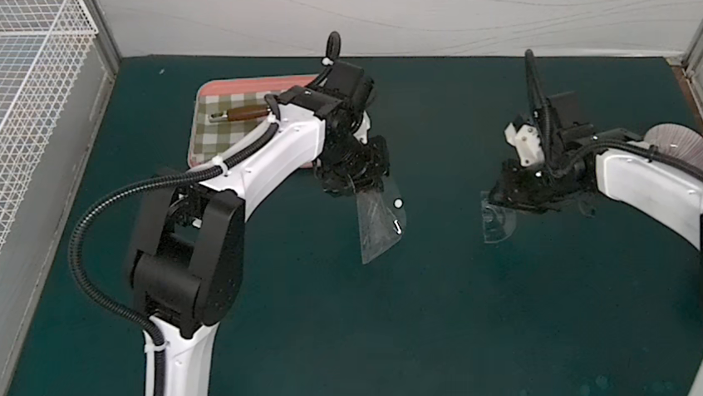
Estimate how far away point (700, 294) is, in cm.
54.9
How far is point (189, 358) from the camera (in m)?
0.576
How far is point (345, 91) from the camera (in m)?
0.789
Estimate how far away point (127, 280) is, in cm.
55.6
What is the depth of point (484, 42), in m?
1.238
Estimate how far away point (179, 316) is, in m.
0.543
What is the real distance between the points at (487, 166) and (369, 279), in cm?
26.1
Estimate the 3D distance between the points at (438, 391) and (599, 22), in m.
0.765
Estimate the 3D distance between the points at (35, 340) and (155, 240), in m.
0.506
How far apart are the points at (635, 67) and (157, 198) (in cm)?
103.6
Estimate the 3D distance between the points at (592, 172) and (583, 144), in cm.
3.5
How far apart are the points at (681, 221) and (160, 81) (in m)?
0.971
